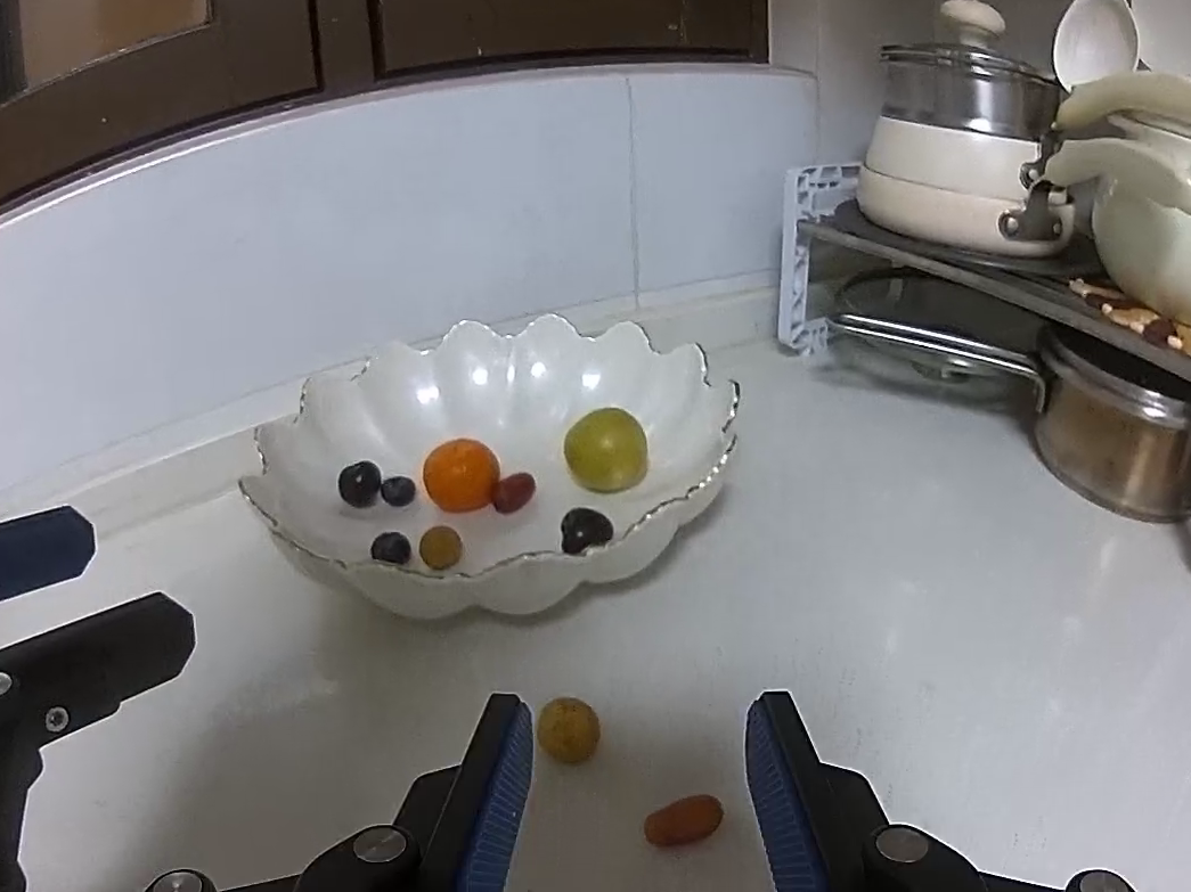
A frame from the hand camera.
Question: Give me the width of the green fruit at pixel <605, 446>, please.
Answer: 0.047 metres.

Question: Depth check: which is nearer the camera, the metal rack at pixel <821, 194> or the orange fruit at pixel <459, 476>?
Answer: The orange fruit.

Question: How far do you reckon the green fruit at pixel <605, 446> is from the metal rack at pixel <821, 194>?
Answer: 0.296 metres.

